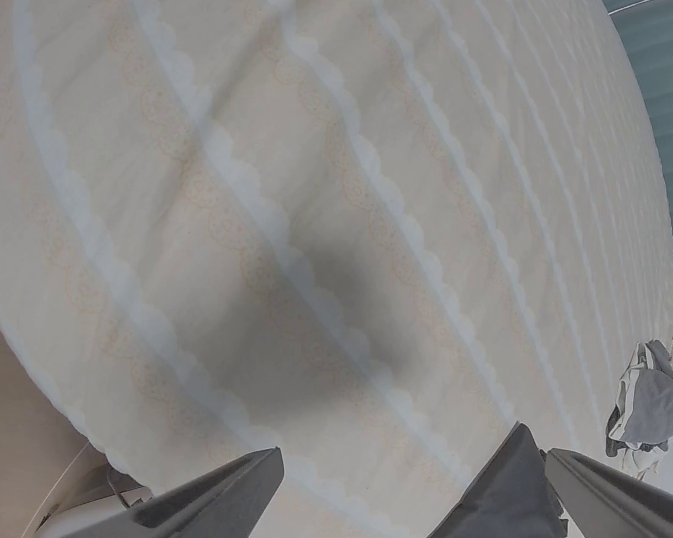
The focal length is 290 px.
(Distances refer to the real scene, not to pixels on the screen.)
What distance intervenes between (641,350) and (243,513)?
793 millimetres

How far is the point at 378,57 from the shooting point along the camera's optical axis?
183mm

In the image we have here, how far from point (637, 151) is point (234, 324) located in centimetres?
89.0

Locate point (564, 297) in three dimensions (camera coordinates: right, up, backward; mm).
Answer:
(259, -26, -262)

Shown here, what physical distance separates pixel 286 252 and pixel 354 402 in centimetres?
9.8

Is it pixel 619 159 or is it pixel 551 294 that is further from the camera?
pixel 619 159

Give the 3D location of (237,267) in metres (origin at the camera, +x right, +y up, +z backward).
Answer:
(-0.050, 0.001, -0.147)

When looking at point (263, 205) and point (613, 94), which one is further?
point (613, 94)

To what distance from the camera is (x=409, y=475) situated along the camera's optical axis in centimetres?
17.7

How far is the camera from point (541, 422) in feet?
0.804

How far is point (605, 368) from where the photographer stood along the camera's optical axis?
12.65 inches

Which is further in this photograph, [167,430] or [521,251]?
[521,251]

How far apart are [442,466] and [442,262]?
168mm

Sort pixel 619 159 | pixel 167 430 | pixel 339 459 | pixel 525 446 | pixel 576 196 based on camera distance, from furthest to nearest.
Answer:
pixel 619 159, pixel 576 196, pixel 525 446, pixel 339 459, pixel 167 430

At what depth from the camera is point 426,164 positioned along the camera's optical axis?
19.5 centimetres

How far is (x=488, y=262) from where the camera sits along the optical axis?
0.214 meters

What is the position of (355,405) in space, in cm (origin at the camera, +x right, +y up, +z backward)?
(0.9, -8.4, -16.7)

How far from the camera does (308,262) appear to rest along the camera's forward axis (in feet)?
0.530

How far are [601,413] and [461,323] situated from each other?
43.7cm

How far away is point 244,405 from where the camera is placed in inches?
5.64

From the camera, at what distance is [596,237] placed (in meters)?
0.304

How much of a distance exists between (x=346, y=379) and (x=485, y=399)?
5.46 inches

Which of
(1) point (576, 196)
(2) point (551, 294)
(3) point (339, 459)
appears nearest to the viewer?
(3) point (339, 459)
